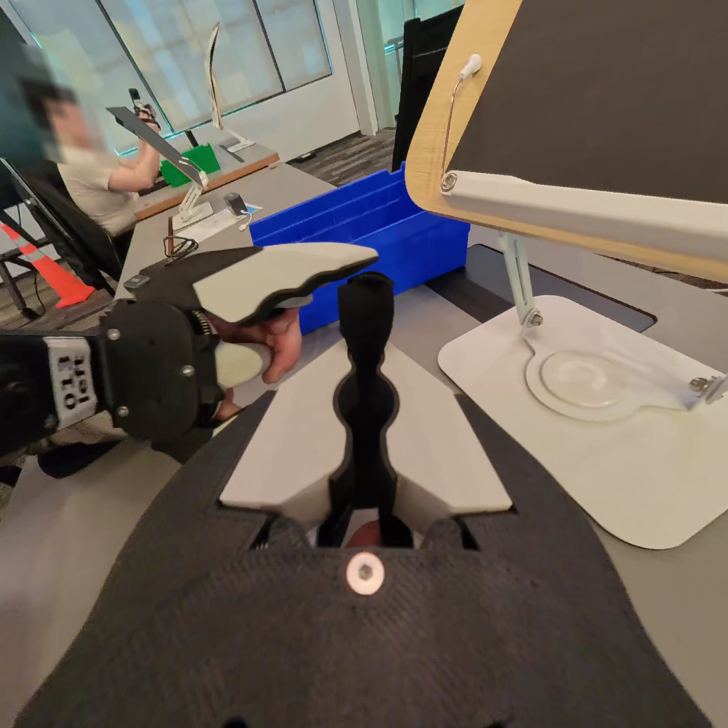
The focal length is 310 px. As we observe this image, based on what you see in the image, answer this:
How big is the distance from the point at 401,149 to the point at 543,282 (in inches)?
34.63

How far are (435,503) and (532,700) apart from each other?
0.030m

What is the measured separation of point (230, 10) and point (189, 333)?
540.5 cm

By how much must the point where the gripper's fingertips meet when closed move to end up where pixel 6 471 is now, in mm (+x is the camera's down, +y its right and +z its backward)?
(225, -698, -443)

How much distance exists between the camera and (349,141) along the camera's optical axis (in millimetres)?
4574

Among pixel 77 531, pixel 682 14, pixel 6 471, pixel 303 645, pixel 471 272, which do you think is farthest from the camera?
pixel 6 471

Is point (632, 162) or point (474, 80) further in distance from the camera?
point (474, 80)

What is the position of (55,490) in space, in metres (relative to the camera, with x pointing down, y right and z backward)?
(0.143, -0.349, -0.345)

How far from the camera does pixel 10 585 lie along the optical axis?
0.918 feet

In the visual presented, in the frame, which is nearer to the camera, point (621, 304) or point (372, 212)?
point (621, 304)

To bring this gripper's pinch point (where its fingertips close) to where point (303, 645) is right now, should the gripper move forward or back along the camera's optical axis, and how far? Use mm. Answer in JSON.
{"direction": "back", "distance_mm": 110}

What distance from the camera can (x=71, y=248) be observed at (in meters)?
1.474

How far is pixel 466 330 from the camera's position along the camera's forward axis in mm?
354

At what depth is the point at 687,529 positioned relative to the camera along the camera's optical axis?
187mm

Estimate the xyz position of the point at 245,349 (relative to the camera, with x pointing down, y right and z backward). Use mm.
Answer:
(-9, -71, -183)

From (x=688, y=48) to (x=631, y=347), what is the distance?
21.8 centimetres

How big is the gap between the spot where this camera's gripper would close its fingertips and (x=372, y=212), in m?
0.457

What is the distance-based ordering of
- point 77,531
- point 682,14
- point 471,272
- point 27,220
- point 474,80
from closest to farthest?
point 682,14 < point 474,80 < point 77,531 < point 471,272 < point 27,220

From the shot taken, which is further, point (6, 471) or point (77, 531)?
point (6, 471)

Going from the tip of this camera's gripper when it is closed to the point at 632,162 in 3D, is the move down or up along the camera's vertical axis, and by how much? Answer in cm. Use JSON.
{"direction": "up", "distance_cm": 7.9}

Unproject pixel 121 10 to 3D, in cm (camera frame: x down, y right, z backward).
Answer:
(-364.8, -249.8, -315.2)

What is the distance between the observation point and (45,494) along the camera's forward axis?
34.5cm

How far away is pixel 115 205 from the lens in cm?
167.5

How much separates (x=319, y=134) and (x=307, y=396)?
555.8 centimetres

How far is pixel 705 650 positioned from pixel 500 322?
0.891ft

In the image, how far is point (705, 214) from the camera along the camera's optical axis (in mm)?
112

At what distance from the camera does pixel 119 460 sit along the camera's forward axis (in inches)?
13.88
